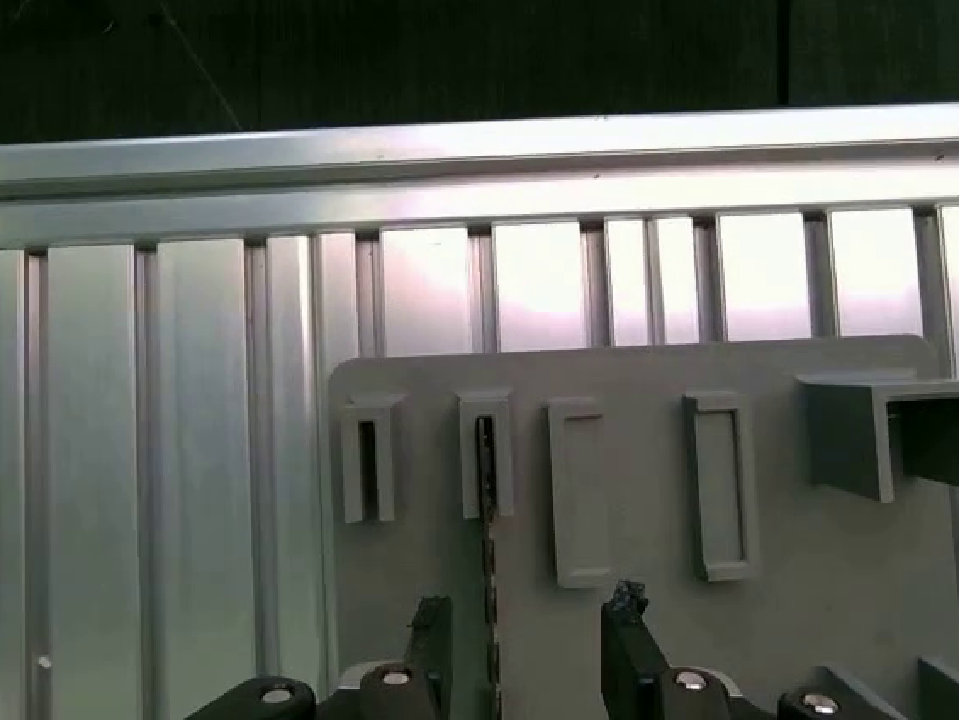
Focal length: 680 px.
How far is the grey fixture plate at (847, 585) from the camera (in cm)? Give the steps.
Physical size: about 21.2 cm
Opposite edges: (333, 549), (952, 523)
Size in pixels = sqrt((952 - 333)^2 + (549 - 523)^2) = 620 px
Depth = focal length * physical size / size in pixels = 680 * 21.2 / 620 = 23.3 cm
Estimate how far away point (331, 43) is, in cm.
104.5
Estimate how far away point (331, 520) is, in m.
0.232
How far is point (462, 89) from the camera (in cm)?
104.1
